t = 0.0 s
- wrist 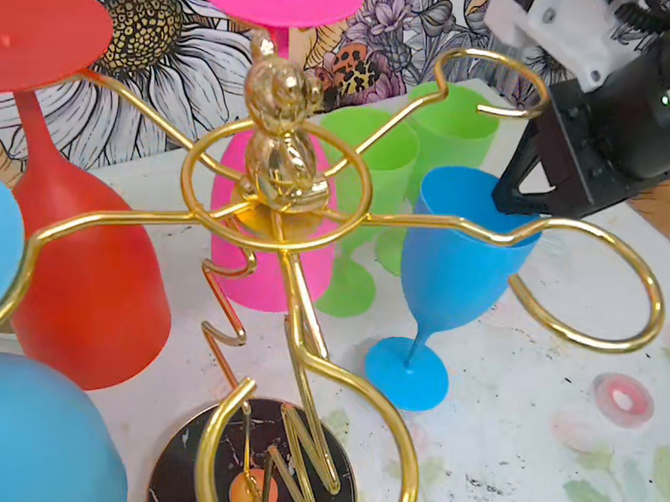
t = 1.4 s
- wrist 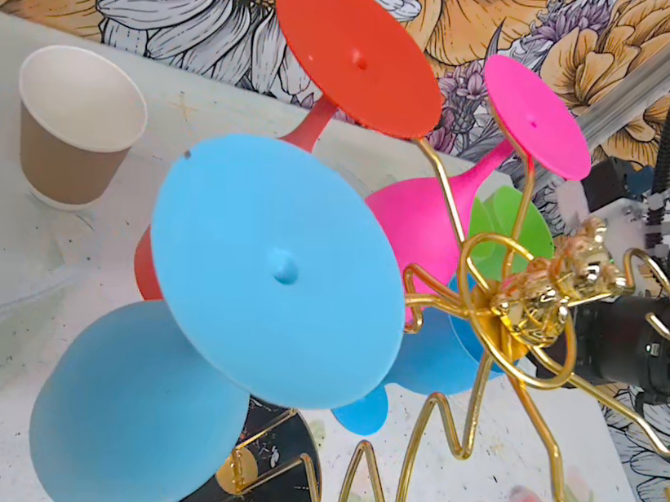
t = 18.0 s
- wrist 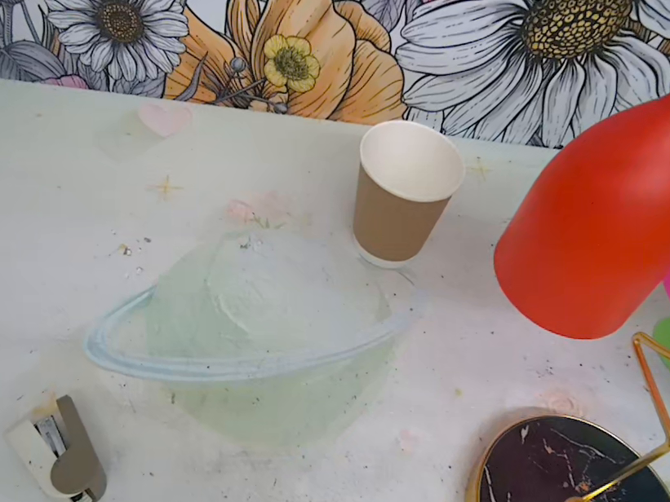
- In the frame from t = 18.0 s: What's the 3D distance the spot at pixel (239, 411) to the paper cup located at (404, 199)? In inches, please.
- About 7.5 inches apart.
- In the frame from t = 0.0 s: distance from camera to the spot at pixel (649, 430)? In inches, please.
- 19.4 inches or so.
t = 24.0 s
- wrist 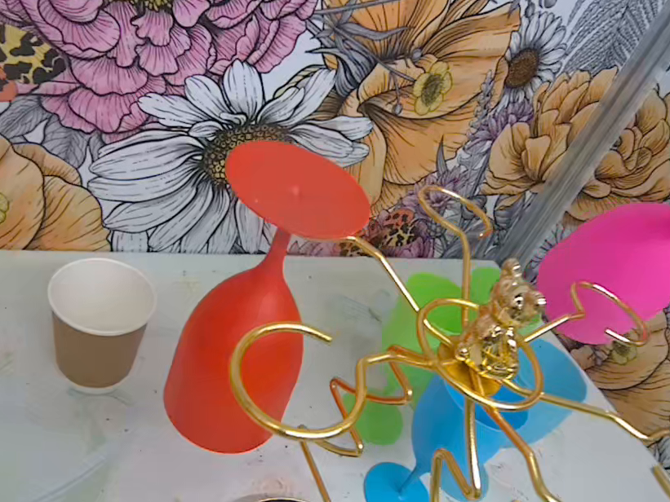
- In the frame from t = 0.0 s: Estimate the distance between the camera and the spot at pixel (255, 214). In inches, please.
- That's 7.8 inches.
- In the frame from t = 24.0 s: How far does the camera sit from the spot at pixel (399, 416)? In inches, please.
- Its depth is about 24.4 inches.
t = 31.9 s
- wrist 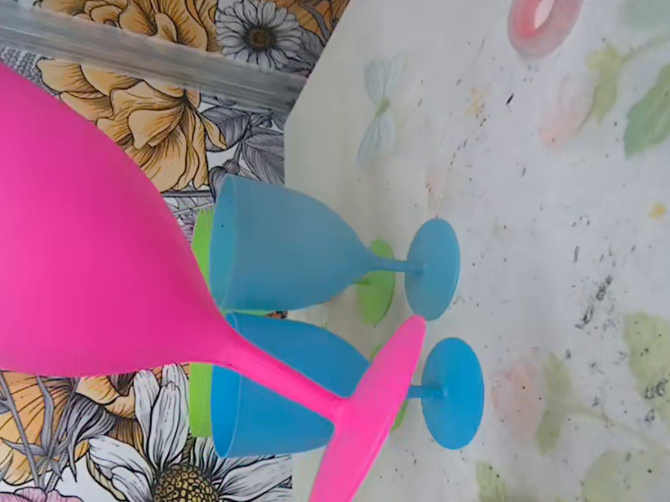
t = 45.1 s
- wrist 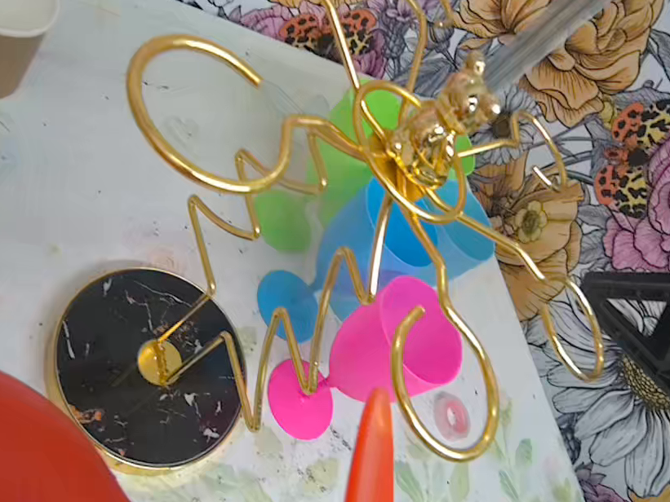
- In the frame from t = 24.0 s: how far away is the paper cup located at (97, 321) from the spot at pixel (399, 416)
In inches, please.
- My estimate is 13.3 inches.
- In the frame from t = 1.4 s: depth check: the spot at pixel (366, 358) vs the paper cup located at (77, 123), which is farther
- My answer is the paper cup located at (77, 123).
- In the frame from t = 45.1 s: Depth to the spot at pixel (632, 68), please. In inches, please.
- The camera is 32.7 inches from the spot at pixel (632, 68).
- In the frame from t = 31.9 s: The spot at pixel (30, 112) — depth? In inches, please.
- The camera is 6.1 inches from the spot at pixel (30, 112).
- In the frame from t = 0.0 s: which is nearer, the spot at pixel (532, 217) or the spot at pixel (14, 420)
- That's the spot at pixel (14, 420).
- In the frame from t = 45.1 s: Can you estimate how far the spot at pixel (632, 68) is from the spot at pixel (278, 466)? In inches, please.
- Somewhere around 28.9 inches.
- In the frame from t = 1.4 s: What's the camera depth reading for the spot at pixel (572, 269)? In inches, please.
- It's about 7.9 inches away.
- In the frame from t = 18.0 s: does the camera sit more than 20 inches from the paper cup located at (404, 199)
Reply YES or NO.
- NO
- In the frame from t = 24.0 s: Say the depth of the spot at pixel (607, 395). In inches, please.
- 35.0 inches, roughly.
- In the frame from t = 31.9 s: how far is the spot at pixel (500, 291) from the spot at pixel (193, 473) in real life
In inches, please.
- I'd say 18.4 inches.
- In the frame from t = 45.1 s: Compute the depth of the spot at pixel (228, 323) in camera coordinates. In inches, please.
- The camera is 18.8 inches from the spot at pixel (228, 323).
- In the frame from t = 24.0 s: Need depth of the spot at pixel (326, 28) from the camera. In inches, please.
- Looks like 24.8 inches.
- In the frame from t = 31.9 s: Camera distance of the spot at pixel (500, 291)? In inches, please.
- Somewhere near 14.0 inches.
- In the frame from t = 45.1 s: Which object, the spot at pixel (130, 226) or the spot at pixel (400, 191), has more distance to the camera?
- Looks like the spot at pixel (130, 226).
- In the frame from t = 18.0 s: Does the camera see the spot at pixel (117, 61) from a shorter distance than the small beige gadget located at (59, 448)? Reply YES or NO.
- NO
